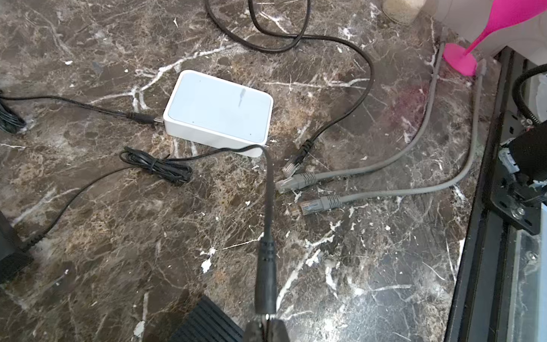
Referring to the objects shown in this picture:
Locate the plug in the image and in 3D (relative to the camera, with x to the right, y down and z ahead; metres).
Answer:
[267, 276], at (-0.002, 0.037, 0.094)

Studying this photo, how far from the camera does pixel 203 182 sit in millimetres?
248

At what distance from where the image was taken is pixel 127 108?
264mm

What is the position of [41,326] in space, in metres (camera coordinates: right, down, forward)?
(-0.164, 0.103, 0.167)

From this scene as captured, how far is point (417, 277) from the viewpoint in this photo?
0.855ft

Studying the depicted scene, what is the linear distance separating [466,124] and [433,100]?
0.059 m

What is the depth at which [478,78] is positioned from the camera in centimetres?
46.4

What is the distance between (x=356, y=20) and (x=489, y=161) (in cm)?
29.1

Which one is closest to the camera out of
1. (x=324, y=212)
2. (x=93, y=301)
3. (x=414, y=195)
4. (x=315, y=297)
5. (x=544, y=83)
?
(x=93, y=301)

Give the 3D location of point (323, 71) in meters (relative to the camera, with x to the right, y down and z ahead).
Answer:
(0.070, -0.128, 0.370)

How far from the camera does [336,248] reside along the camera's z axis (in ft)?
0.825

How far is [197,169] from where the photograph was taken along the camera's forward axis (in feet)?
0.828

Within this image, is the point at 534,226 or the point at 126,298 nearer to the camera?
the point at 126,298

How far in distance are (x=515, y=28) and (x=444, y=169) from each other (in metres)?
0.411

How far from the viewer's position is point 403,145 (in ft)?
1.126

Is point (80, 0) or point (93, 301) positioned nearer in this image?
point (93, 301)

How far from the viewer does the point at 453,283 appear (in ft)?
0.880

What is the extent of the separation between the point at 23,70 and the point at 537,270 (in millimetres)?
594
